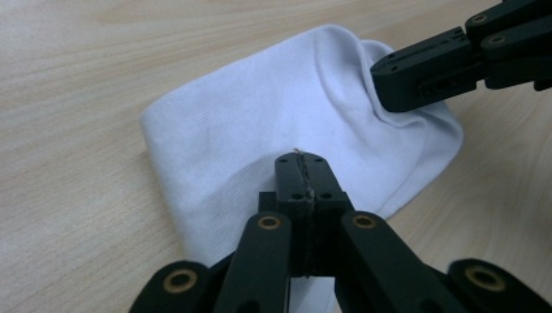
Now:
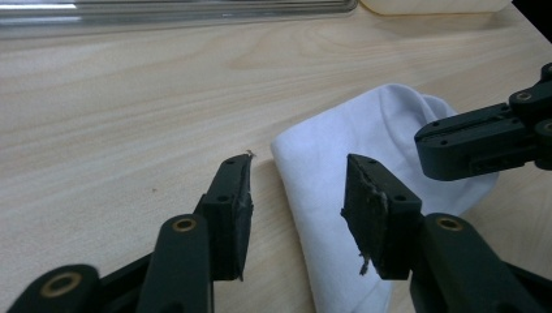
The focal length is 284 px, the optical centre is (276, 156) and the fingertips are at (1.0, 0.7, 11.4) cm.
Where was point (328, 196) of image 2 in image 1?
[223, 193]
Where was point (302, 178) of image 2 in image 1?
[180, 168]
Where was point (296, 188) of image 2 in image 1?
[170, 184]
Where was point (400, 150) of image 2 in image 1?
[340, 113]
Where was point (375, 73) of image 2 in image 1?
[319, 19]
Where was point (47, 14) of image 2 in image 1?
out of view
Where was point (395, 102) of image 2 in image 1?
[334, 51]
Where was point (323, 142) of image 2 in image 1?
[217, 114]
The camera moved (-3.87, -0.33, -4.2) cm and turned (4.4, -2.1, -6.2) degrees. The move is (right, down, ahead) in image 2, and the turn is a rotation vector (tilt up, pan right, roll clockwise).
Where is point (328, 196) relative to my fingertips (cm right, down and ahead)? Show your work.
Same point in image 1: (223, 193)
Lens distortion: small
Without the rotation = (223, 193) rotated by (-4.4, 2.1, 6.2) degrees = (228, 210)
Disparity in x = 228 - 328 = -100 px
Pixels from centre = 228 - 276 = -48 px
Depth = (focal length * move right - pixels from centre * move ahead) / disparity = (284 * (-3.87) - (-48) * (-4.2)) / (-100) = (-1099.08 - 201.6) / (-100) = -1300.68 / (-100) = 13.0 cm
Right of the camera = (x - centre x) * depth / focal length = (328 - 276) * 13.0 / 284 = 2.4 cm
Down from the camera = (y - centre y) * depth / focal length = (196 - 156) * 13.0 / 284 = 1.8 cm
From the fingertips = (right, down, depth) - fingertips = (2.4, 1.8, 13.0) - (1.0, 0.7, 11.4) = (1.4, 1.1, 1.6) cm
If I closed now, would that point be between the fingertips? maybe
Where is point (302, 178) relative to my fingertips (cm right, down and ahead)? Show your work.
Same point in image 1: (180, 168)
Lens distortion: small
Without the rotation = (180, 168) rotated by (-4.4, 2.1, 6.2) degrees = (189, 180)
Disparity in x = 189 - 302 = -113 px
Pixels from centre = 189 - 276 = -87 px
Depth = (focal length * move right - pixels from centre * move ahead) / disparity = (284 * (-3.87) - (-87) * (-4.2)) / (-113) = (-1099.08 - 365.4) / (-113) = -1464.48 / (-113) = 13.0 cm
Right of the camera = (x - centre x) * depth / focal length = (302 - 276) * 13.0 / 284 = 1.2 cm
Down from the camera = (y - centre y) * depth / focal length = (178 - 156) * 13.0 / 284 = 1.0 cm
From the fingertips = (right, down, depth) - fingertips = (1.2, 1.0, 13.0) - (1.0, 0.7, 11.4) = (0.2, 0.3, 1.6) cm
If I closed now, would that point be between the fingertips? maybe
